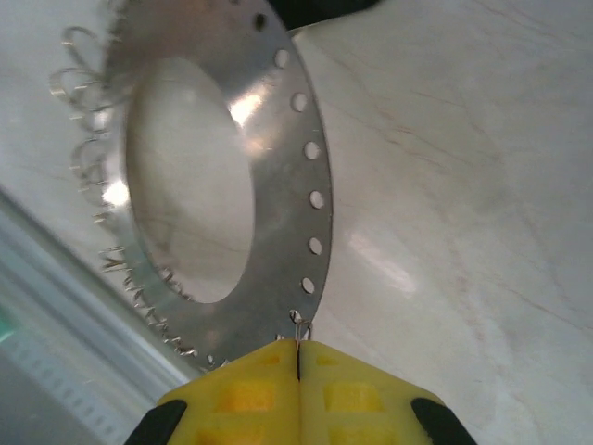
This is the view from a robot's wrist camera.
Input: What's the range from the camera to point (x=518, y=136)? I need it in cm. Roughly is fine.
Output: Looks like 11 cm.
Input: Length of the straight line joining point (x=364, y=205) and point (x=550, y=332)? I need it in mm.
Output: About 83 mm, straight-line.
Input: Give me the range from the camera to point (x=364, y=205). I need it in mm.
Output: Maybe 140 mm.
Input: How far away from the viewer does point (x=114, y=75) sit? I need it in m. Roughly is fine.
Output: It's about 0.16 m away.
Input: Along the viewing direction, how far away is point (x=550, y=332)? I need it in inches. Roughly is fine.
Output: 5 in or so.
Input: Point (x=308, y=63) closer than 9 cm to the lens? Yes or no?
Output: No
